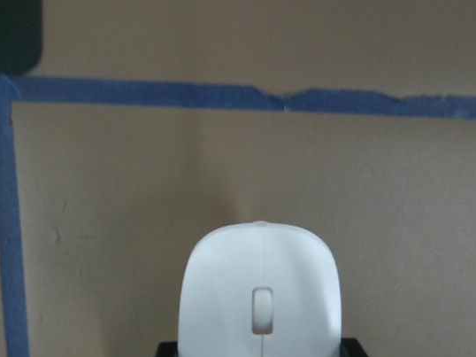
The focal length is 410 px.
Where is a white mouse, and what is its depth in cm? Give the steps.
Pixel: (258, 337)
Opposite edges: (179, 323), (340, 323)
Size in the image = 340 − 179 = 161 px
Physical size ≈ 5.7 cm
Depth = focal length × physical size ÷ size in the image = 410 × 5.7 ÷ 161 = 14.5 cm
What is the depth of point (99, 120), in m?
0.170
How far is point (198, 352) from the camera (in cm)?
14.3
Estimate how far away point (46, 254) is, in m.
0.180
